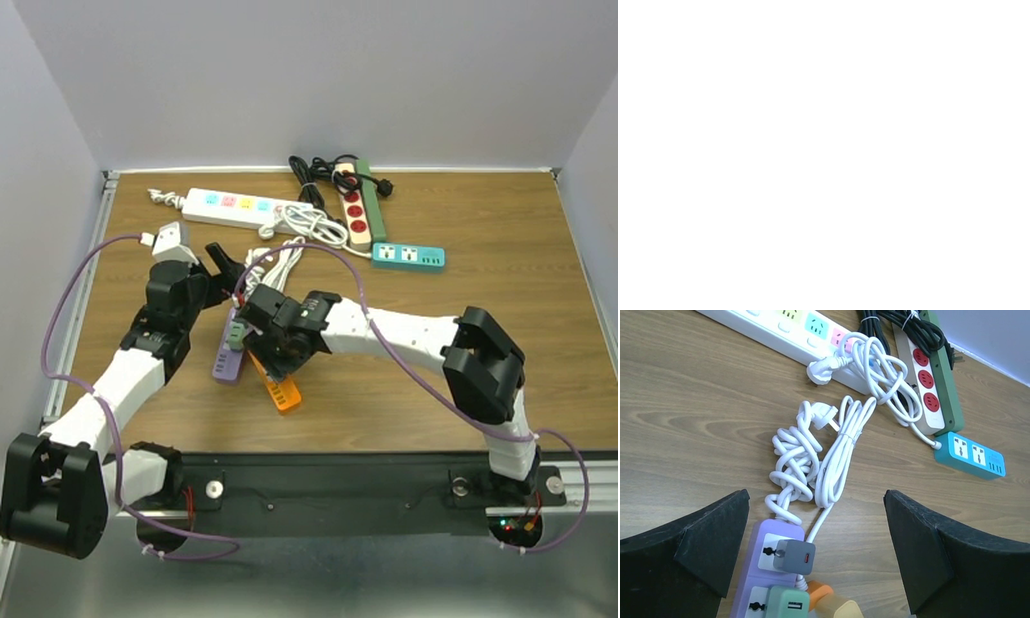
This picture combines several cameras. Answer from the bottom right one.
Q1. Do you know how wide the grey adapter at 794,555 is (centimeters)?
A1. 3.8 cm

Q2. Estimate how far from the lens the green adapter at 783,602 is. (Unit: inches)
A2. 7.8 in

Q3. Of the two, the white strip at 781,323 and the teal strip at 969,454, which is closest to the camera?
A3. the white strip

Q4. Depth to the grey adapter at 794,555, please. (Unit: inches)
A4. 8.8 in

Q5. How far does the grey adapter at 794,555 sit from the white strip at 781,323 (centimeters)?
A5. 29.2 cm

